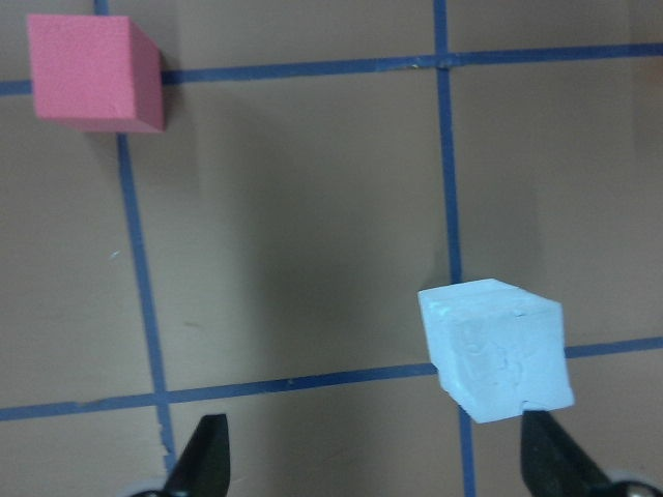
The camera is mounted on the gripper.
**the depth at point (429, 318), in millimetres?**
369 millimetres

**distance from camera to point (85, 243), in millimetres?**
378 millimetres

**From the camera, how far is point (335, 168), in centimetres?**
38.0 centimetres

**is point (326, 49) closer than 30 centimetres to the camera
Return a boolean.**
false

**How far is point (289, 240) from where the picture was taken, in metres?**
0.388 metres

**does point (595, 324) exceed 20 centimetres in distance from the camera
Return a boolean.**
true

